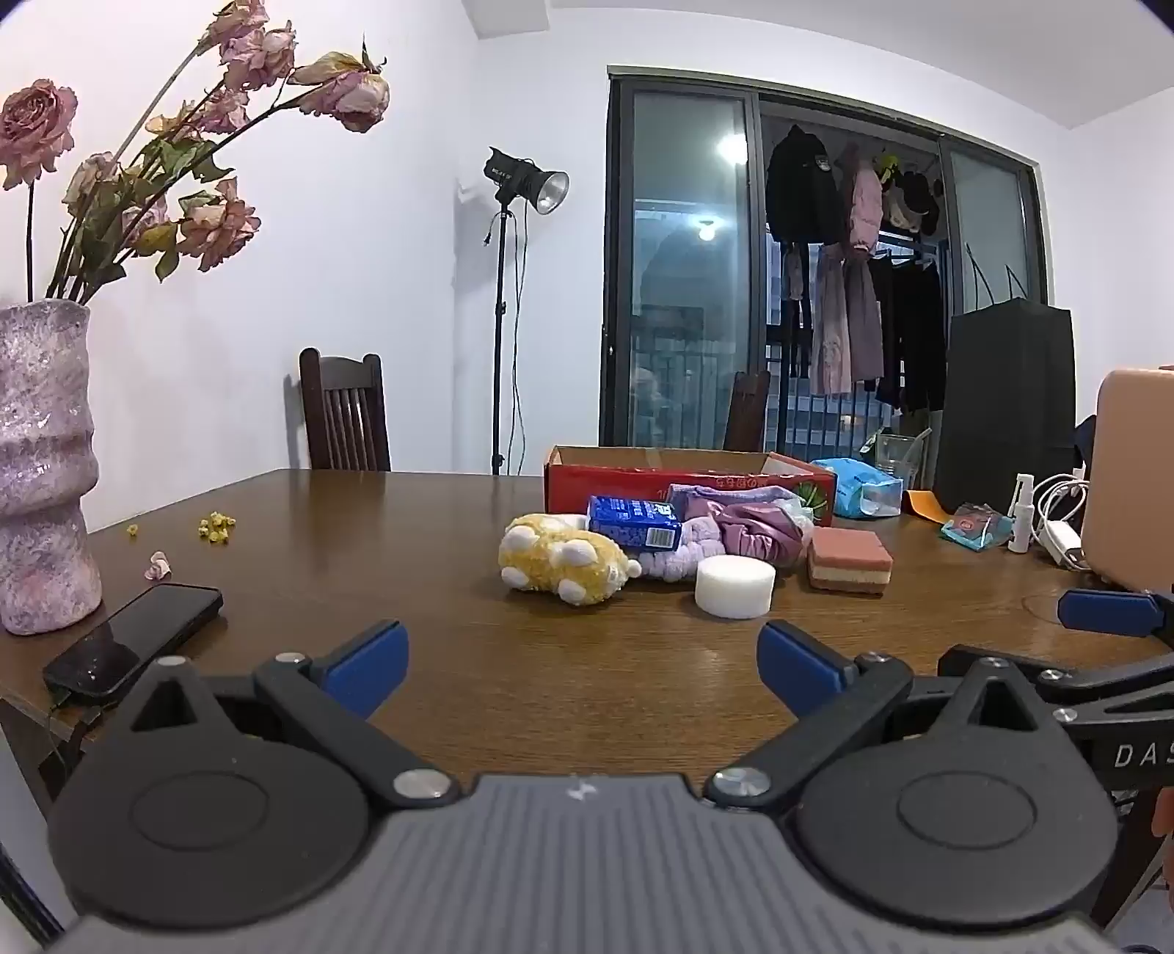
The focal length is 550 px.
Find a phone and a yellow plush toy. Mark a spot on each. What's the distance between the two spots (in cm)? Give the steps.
Phone: at (140, 641), depth: about 25.2 cm
Yellow plush toy: at (544, 555), depth: about 39.8 cm
Offset in the image plane: about 25.5 cm
Depth offset = 39.8 - 25.2 = 14.6 cm
Straight-line distance = sqrt(offset in the image plane^2 + depth offset^2) = sqrt(25.5^2 + 14.6^2) = 29.4 cm
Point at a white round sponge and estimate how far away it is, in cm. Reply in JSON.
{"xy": [735, 588], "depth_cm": 37.6}
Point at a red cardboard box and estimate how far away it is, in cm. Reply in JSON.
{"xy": [577, 472], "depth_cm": 56.3}
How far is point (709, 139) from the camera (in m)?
2.021
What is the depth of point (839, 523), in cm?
65.8
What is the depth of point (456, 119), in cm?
177.0
